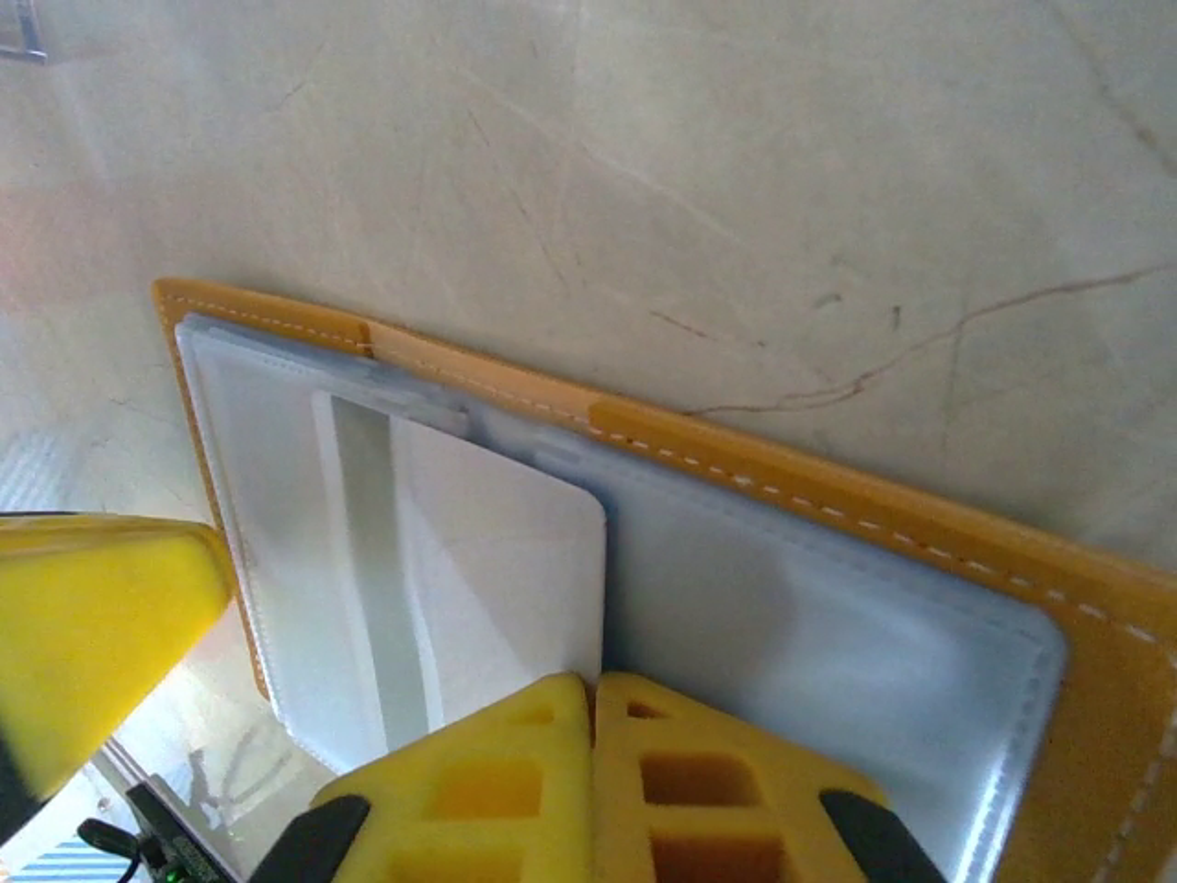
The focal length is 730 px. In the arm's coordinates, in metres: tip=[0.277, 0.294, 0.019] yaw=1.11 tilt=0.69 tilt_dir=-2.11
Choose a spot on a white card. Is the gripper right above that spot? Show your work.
White card: pixel (488, 589)
Spot straight below the gripper: (629, 681)
Gap right in the image ≈ -0.017 m
Gap up in the image ≈ 0.014 m
Image right, in the arm's axes = (cos(yaw), sin(yaw)) = (cos(1.11), sin(1.11)) = (0.445, 0.896)
Image up, in the arm's axes = (-sin(yaw), cos(yaw)) = (-0.896, 0.445)
Move = gap right * image right + gap up * image up = -0.017 * (0.445, 0.896) + 0.014 * (-0.896, 0.445) = (-0.020, -0.009) m
Target = tip + move = (0.277, 0.294) + (-0.020, -0.009) = (0.257, 0.285) m
Distance to move = sqrt((-0.020)^2 + (-0.009)^2) = 0.022 m
Lined up (within 0.02 m)? 0.022 >= 0.02, so no
